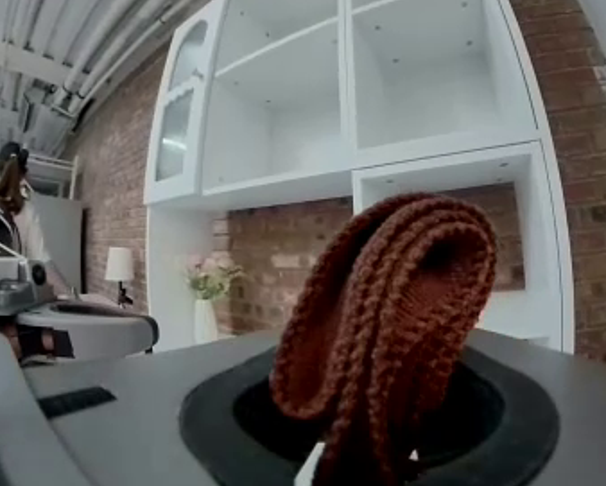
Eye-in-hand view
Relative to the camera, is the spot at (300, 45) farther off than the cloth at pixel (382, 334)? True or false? True.
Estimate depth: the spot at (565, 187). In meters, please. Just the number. 0.432
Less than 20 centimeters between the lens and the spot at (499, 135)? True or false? False.
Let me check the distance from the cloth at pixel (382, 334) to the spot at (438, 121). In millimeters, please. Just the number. 640
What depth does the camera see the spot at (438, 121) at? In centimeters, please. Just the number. 54.1
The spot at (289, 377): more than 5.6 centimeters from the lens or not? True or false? True.
